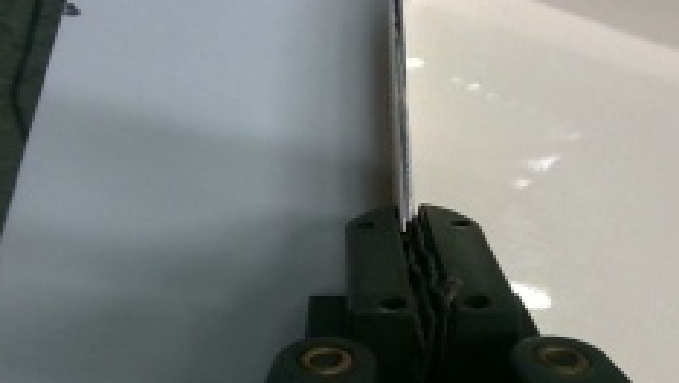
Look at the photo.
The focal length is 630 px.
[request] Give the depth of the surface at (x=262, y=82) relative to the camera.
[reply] 12.7cm
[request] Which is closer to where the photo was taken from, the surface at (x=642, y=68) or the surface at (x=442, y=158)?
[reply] The surface at (x=442, y=158)
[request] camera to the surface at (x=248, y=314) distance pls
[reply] 10.5cm
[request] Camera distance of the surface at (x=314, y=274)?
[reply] 11.3cm
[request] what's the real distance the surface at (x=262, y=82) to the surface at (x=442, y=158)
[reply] 4.1cm
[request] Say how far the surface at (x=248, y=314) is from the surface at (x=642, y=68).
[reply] 13.0cm
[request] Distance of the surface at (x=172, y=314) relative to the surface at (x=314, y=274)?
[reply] 2.6cm
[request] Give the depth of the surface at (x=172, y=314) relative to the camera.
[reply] 10.1cm
